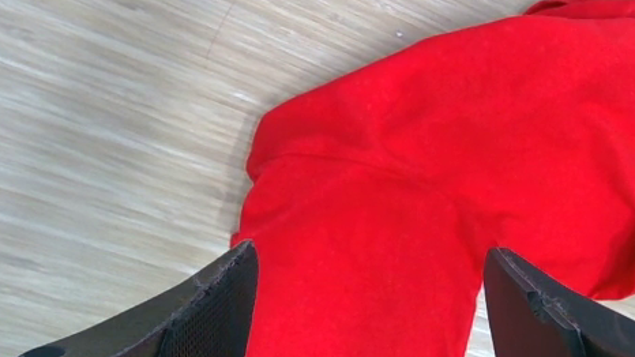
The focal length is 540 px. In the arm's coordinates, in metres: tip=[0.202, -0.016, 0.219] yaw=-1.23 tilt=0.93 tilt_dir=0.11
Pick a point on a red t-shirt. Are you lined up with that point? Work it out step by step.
Red t-shirt: at (522, 132)
Going straight down, the gripper lands at: (284, 222)
Offset right in the image ≈ 0.172 m
Offset up in the image ≈ 0.064 m
Image right, in the arm's axes = (cos(yaw), sin(yaw)) = (cos(-1.23), sin(-1.23)) = (0.334, -0.942)
Image up, in the arm's axes = (-sin(yaw), cos(yaw)) = (0.942, 0.334)
Move = offset right × image right + offset up × image up = 0.172 × (0.334, -0.942) + 0.064 × (0.942, 0.334) = (0.118, -0.141) m
Target = tip + move = (0.202, -0.016) + (0.118, -0.141) = (0.320, -0.157) m
Length of the move = √(0.118² + (-0.141)²) = 0.184 m
Lined up (within 0.02 m)? 0.184 ≥ 0.02, so no
